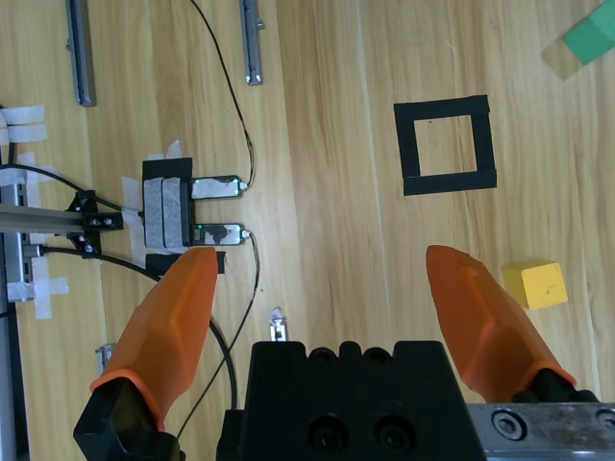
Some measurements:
Prompt: Would the square make it through a 23 cm-wide passage? (yes/no)
Response: Yes

Prompt: What is the distance between the square near (446, 180) and the yellow cube near (536, 284), measured point to point?
Response: 13.9 cm

Prompt: Estimate the distance between the camera and the yellow cube.
Response: 37.0 cm

Prompt: Checking: how far is the square from my camera right now?
Response: 41.1 cm

